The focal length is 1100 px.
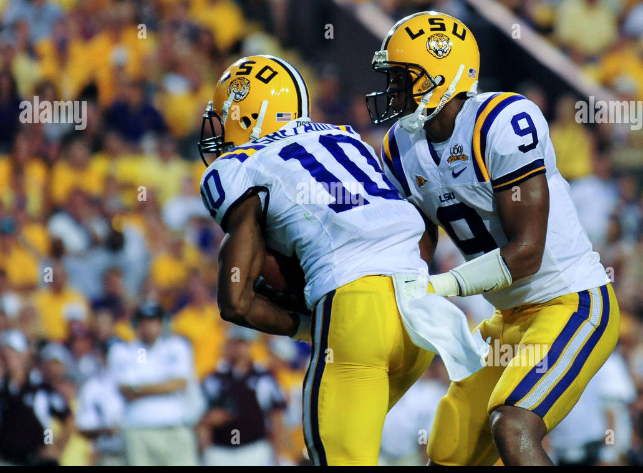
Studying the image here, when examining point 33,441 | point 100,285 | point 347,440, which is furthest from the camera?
point 100,285

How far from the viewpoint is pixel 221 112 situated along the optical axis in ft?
14.2

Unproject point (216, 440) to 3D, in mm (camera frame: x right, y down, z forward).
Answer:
(-690, 1337, 7229)

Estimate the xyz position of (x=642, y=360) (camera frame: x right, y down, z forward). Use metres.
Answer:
(2.26, 0.88, 7.75)

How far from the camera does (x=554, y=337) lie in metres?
4.15

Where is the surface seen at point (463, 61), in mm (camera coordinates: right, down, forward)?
(577, -710, 4452)

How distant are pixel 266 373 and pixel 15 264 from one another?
8.14 ft

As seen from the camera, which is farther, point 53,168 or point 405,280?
point 53,168

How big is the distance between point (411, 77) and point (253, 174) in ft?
2.73

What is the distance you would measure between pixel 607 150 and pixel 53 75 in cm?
498

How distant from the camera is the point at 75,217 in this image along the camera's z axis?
29.1ft

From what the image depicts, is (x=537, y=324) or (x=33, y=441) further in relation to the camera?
(x=33, y=441)

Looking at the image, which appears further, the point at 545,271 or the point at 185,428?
the point at 185,428

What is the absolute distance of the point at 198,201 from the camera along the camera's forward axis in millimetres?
8888

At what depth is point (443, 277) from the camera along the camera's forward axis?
4108 millimetres

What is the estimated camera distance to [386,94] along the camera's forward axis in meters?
4.47

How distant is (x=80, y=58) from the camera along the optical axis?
1018cm

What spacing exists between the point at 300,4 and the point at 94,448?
505 centimetres

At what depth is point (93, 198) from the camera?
29.4ft

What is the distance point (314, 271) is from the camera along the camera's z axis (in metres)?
4.06

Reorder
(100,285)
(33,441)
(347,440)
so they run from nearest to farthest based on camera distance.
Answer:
(347,440) < (33,441) < (100,285)

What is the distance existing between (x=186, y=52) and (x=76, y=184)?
5.68 feet

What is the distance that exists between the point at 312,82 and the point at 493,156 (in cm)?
597
